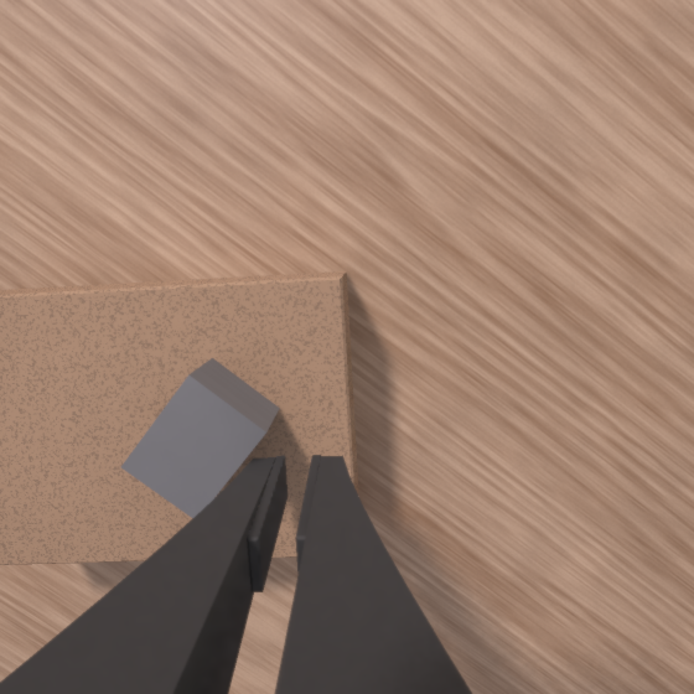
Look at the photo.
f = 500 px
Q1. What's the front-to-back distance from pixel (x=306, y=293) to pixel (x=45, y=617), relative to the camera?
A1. around 6.2 cm

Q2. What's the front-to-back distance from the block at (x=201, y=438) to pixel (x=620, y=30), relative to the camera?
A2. around 2.4 cm

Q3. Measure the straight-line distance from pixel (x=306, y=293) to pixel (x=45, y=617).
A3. around 17.8 cm

